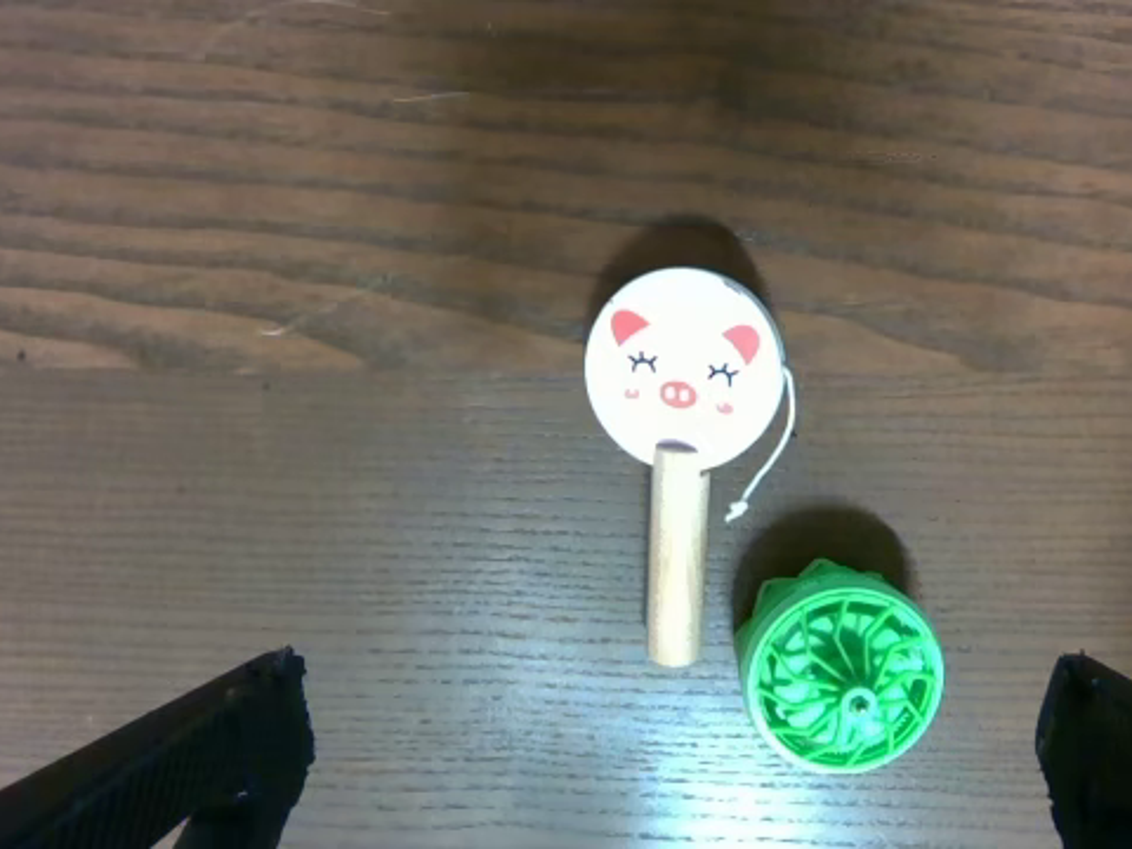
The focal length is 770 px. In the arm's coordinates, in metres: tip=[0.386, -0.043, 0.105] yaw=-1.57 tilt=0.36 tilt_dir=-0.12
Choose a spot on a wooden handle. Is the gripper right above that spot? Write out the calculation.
Wooden handle: at (682, 482)
Spot straight below the gripper: (640, 506)
Error right in the image ≈ 0.010 m
Error up in the image ≈ 0.010 m
Image right, in the arm's axes = (cos(yaw), sin(yaw)) = (cos(-1.57), sin(-1.57)) = (0.001, -1.000)
Image up, in the arm's axes = (-sin(yaw), cos(yaw)) = (1.000, 0.001)
Move = error right × image right + error up × image up = 0.010 × (0.001, -1.000) + 0.010 × (1.000, 0.001) = (0.010, -0.010) m
Goal = tip + move = (0.386, -0.043) + (0.010, -0.010) = (0.396, -0.053) m
Length of the move = √(0.010² + (-0.010)²) = 0.014 m
Lined up (within 0.02 m)? 0.014 < 0.02, so yes
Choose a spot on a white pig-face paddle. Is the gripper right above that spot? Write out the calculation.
White pig-face paddle: at (687, 376)
Spot straight below the gripper: (640, 506)
Error right in the image ≈ 0.011 m
Error up in the image ≈ 0.037 m
Image right, in the arm's axes = (cos(yaw), sin(yaw)) = (cos(-1.57), sin(-1.57)) = (0.001, -1.000)
Image up, in the arm's axes = (-sin(yaw), cos(yaw)) = (1.000, 0.001)
Move = error right × image right + error up × image up = 0.011 × (0.001, -1.000) + 0.037 × (1.000, 0.001) = (0.037, -0.011) m
Goal = tip + move = (0.386, -0.043) + (0.037, -0.011) = (0.423, -0.054) m
Length of the move = √(0.037² + (-0.011)²) = 0.039 m
Lined up (within 0.02 m)? 0.039 ≥ 0.02, so no
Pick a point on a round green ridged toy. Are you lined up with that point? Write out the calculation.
Round green ridged toy: at (838, 649)
Spot straight below the gripper: (640, 506)
Error right in the image ≈ 0.049 m
Error up in the image ≈ -0.031 m
Image right, in the arm's axes = (cos(yaw), sin(yaw)) = (cos(-1.57), sin(-1.57)) = (0.001, -1.000)
Image up, in the arm's axes = (-sin(yaw), cos(yaw)) = (1.000, 0.001)
Move = error right × image right + error up × image up = 0.049 × (0.001, -1.000) + (-0.031) × (1.000, 0.001) = (-0.031, -0.049) m
Goal = tip + move = (0.386, -0.043) + (-0.031, -0.049) = (0.355, -0.092) m
Length of the move = √((-0.031)² + (-0.049)²) = 0.058 m
Lined up (within 0.02 m)? 0.058 ≥ 0.02, so no
